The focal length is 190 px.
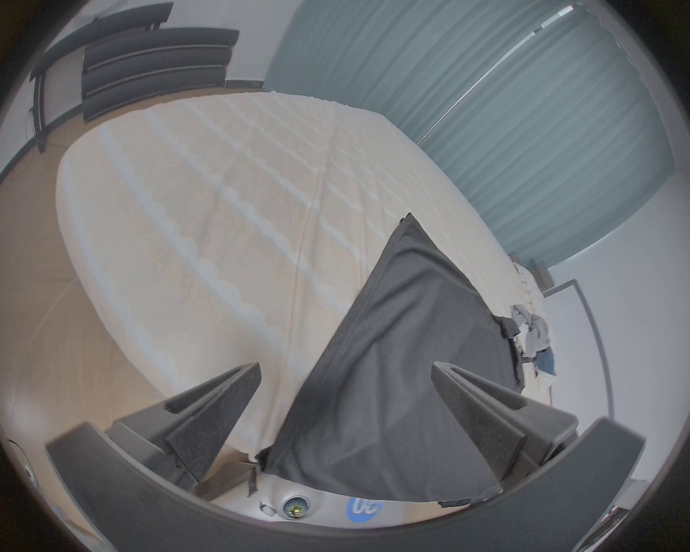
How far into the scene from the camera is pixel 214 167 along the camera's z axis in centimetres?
18.0

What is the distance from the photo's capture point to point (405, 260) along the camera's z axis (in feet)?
0.934

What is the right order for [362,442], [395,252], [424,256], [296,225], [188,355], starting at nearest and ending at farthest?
1. [188,355]
2. [362,442]
3. [296,225]
4. [395,252]
5. [424,256]

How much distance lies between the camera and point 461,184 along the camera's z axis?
1.246 metres

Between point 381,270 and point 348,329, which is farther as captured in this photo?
point 381,270

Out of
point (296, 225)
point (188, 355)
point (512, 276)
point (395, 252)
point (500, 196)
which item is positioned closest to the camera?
point (188, 355)

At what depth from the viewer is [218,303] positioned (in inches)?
5.24

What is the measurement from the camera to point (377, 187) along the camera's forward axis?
1.179 feet

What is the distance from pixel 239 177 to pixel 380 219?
8.80 inches

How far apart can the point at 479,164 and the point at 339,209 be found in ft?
4.982

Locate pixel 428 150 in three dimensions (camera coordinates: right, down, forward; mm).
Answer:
(655, -968, 1196)

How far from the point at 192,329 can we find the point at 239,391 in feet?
0.268

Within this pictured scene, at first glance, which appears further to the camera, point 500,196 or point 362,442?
point 500,196

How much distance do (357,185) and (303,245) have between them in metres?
0.189

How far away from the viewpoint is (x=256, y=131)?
0.249m

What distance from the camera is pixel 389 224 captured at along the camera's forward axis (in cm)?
31.9

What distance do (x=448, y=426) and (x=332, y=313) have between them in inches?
8.94

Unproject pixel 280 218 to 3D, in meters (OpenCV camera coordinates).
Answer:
(-0.072, -0.065, 0.201)

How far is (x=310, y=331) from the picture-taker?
16.6 cm

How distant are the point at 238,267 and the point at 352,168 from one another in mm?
302

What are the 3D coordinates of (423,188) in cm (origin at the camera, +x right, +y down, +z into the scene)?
(25.7, -28.0, 54.3)

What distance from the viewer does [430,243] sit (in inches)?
13.70

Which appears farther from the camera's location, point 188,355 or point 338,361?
point 338,361
